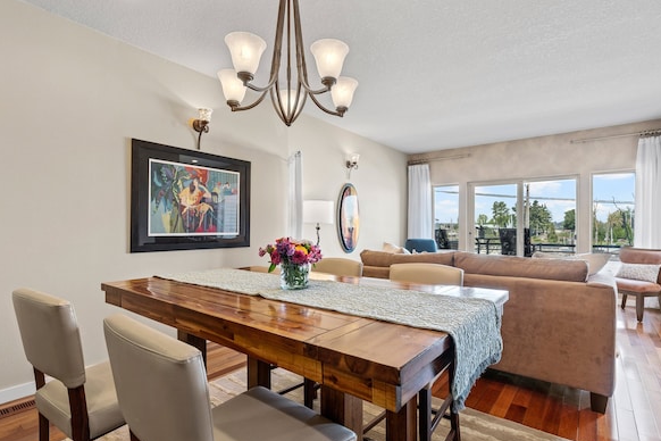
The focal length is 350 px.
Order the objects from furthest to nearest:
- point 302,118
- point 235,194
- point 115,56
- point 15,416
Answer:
1. point 302,118
2. point 235,194
3. point 115,56
4. point 15,416

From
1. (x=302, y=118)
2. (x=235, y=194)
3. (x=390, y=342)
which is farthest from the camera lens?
(x=302, y=118)

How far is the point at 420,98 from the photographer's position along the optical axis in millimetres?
3801

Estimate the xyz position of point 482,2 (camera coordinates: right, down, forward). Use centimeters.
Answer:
(95, -136, 216)

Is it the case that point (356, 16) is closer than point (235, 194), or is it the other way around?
point (356, 16)

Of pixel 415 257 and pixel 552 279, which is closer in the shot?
pixel 552 279

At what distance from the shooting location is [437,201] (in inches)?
255

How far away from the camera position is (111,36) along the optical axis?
263cm

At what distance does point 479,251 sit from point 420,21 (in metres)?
4.52

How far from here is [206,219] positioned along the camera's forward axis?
317cm

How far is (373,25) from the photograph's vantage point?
2426 mm

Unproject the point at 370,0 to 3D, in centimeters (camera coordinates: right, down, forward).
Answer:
(25, -136, 216)

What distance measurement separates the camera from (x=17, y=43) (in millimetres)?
2240

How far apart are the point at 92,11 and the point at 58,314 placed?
2153 millimetres

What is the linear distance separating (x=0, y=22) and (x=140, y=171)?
1122 mm

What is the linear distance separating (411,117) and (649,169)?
3.17 meters

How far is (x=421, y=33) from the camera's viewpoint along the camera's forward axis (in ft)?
8.24

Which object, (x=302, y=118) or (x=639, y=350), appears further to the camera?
(x=302, y=118)

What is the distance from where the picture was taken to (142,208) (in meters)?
2.76

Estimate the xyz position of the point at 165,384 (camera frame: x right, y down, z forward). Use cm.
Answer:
(-37, 37, 80)

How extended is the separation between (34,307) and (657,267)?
218 inches

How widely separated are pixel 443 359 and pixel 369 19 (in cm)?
222

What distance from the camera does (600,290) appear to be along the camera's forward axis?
205cm
